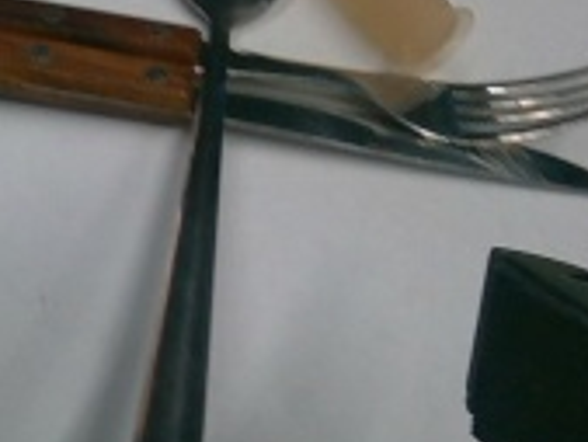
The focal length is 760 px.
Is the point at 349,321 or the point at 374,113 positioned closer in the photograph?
the point at 349,321

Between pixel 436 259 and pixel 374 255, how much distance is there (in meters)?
0.014

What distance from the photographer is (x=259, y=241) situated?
6.63 inches

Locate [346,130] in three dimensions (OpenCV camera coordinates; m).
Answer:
(0.011, -0.021, 0.188)

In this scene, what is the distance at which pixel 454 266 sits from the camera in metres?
0.178

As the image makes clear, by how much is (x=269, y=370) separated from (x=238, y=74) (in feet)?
0.249

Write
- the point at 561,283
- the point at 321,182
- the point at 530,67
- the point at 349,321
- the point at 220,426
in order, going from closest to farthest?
the point at 561,283 < the point at 220,426 < the point at 349,321 < the point at 321,182 < the point at 530,67

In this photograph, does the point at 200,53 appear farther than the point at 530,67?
No

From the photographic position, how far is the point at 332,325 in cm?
16.1

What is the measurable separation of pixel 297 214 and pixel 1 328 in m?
0.071

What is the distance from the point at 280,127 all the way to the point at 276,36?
0.038 meters

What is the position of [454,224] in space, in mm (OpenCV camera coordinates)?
(35, 1, 185)

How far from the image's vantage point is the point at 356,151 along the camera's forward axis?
0.621ft

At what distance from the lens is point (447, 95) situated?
8.03 inches

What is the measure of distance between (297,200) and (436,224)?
1.26 inches

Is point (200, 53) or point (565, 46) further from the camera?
point (565, 46)

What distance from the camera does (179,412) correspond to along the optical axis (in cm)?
11.3

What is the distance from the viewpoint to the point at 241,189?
17.6cm

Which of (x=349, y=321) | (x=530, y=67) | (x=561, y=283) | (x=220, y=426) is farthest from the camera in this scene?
(x=530, y=67)

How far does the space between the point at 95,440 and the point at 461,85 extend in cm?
13.0

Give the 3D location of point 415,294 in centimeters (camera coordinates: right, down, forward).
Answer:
(2.5, 1.6, 17.1)

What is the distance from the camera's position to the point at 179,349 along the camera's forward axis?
12.3 centimetres

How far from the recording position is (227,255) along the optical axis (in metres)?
0.164
